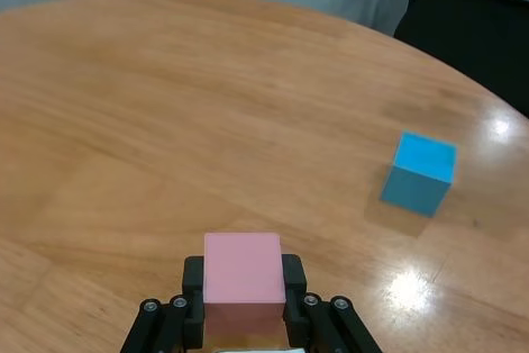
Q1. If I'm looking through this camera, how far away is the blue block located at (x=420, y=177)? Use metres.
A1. The blue block located at (x=420, y=177) sits about 0.230 m away.

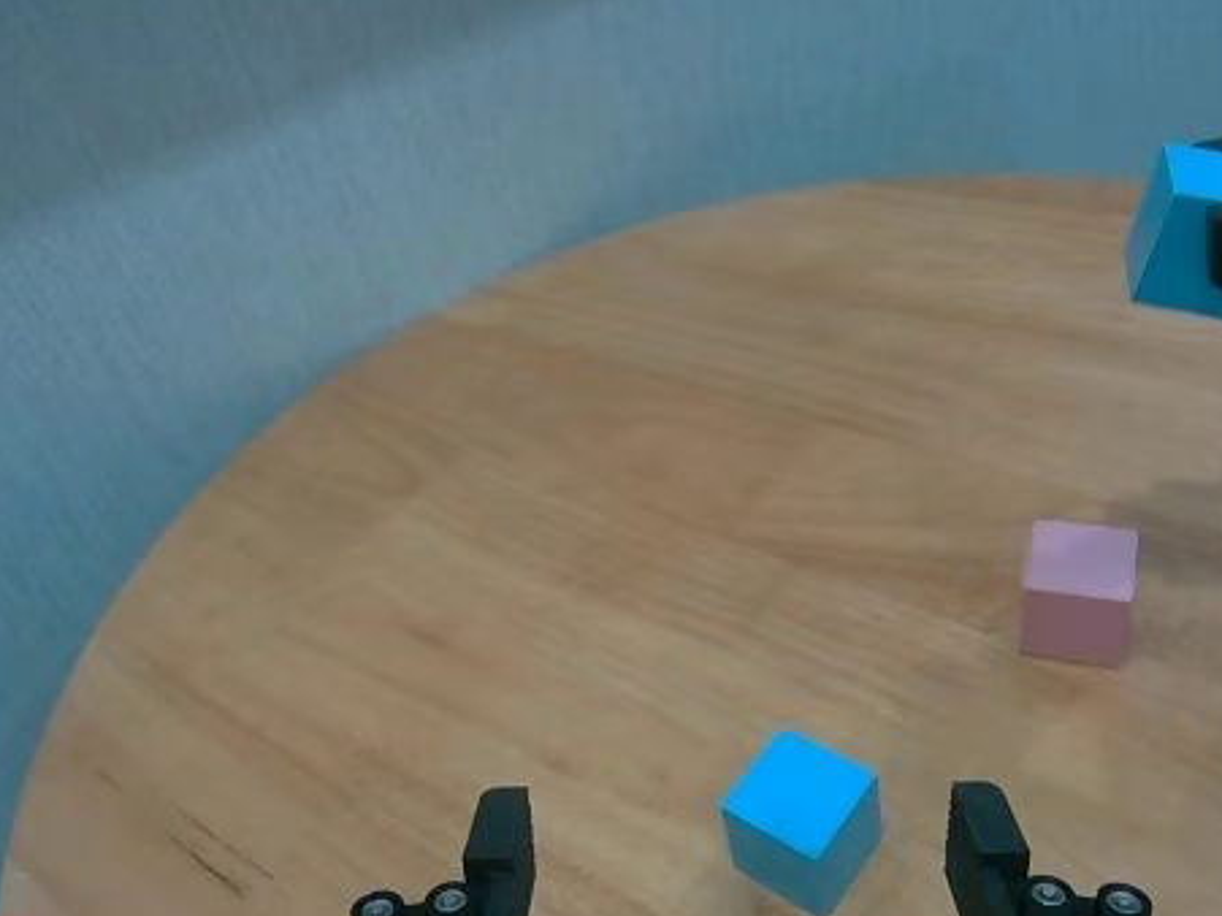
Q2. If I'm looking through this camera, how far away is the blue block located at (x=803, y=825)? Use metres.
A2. The blue block located at (x=803, y=825) sits about 0.264 m away.

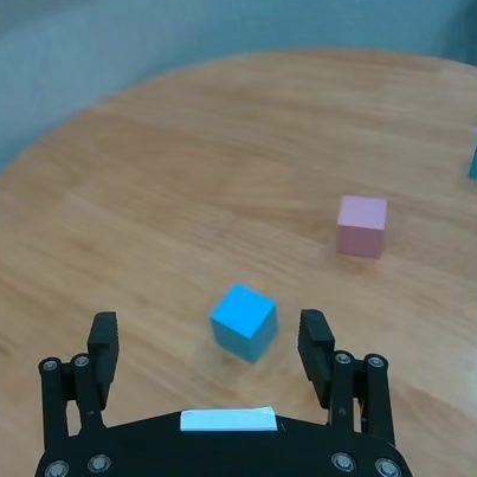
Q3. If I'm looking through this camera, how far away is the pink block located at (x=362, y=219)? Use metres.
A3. The pink block located at (x=362, y=219) sits about 0.316 m away.

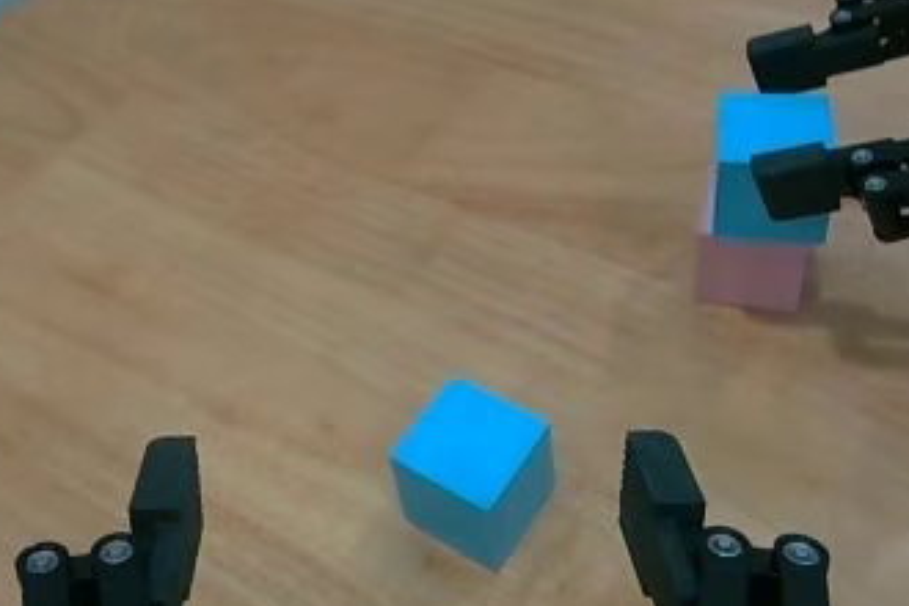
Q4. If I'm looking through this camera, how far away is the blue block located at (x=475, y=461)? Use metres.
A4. The blue block located at (x=475, y=461) sits about 0.266 m away.

